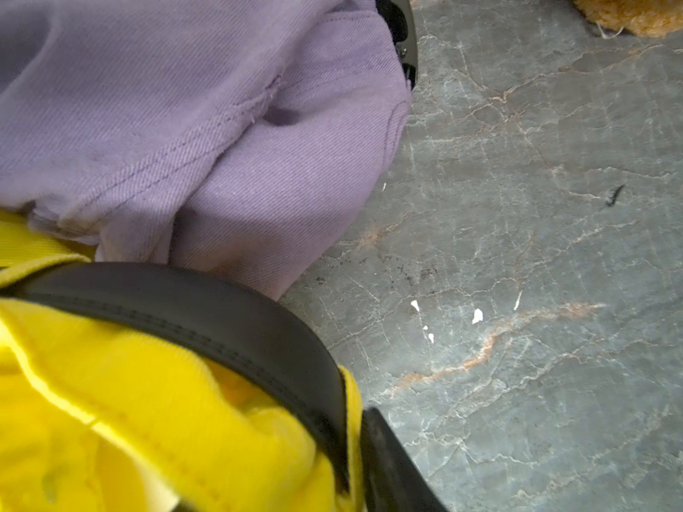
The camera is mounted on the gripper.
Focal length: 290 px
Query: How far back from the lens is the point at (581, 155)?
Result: 0.248 metres
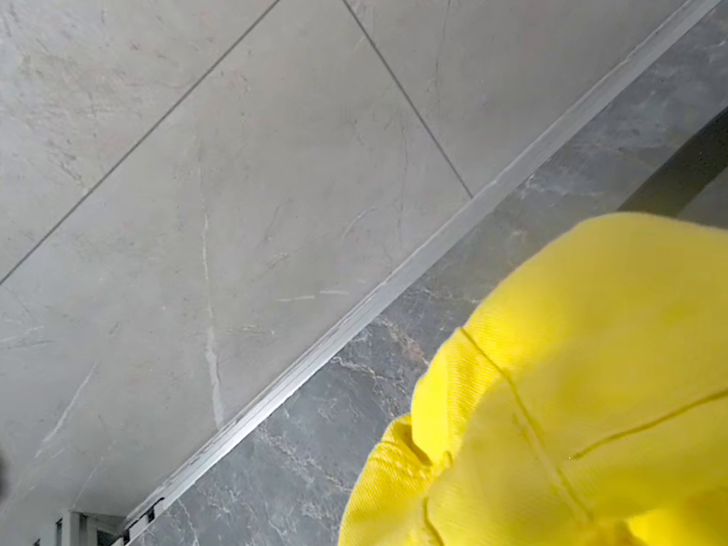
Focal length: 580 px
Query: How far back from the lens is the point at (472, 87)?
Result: 0.439 metres
